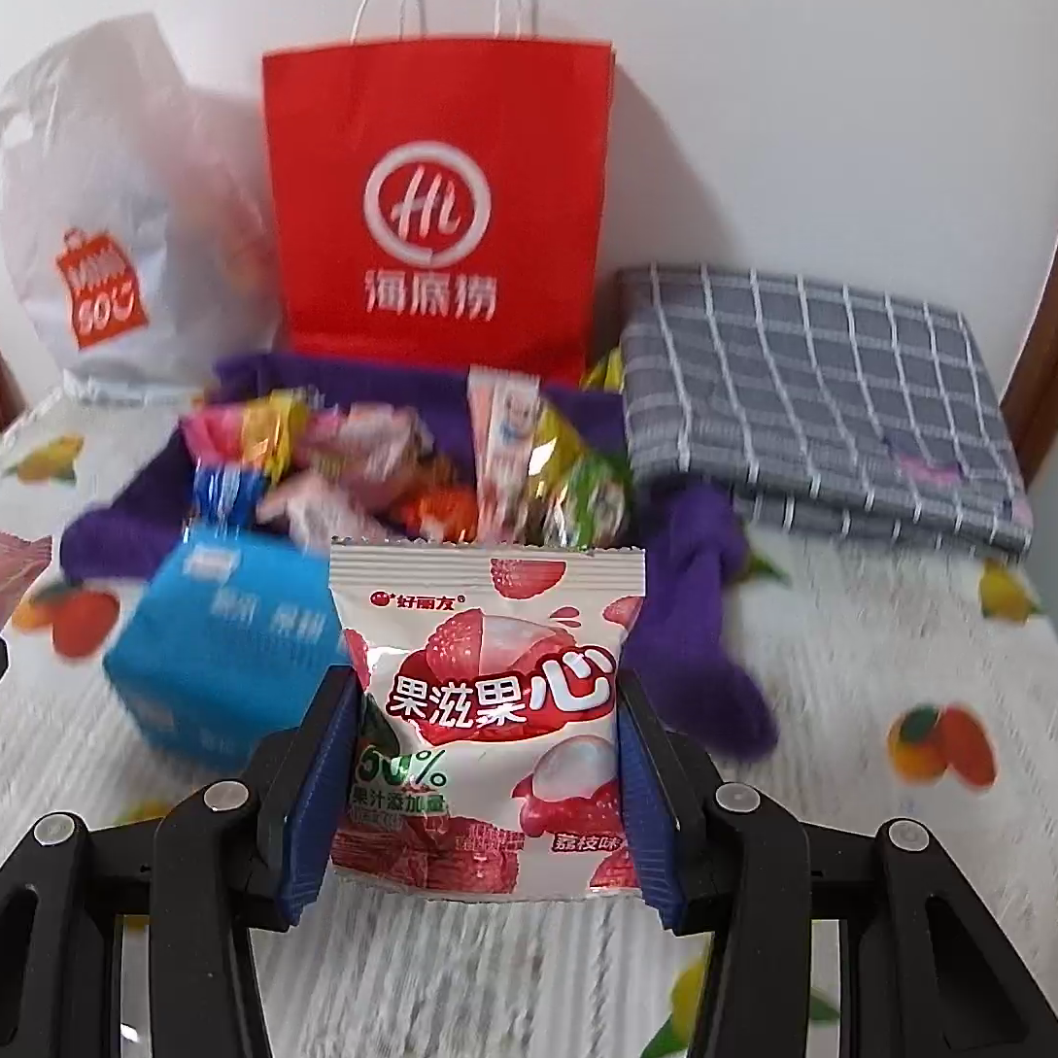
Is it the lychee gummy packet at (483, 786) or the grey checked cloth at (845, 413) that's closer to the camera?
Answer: The lychee gummy packet
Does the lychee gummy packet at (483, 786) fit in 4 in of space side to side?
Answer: Yes
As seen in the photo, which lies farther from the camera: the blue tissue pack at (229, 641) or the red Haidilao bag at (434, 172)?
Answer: The red Haidilao bag
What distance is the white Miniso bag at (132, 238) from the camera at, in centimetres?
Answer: Around 33.8 cm
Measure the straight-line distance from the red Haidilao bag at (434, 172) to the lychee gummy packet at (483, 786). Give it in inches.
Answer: Around 13.9 in
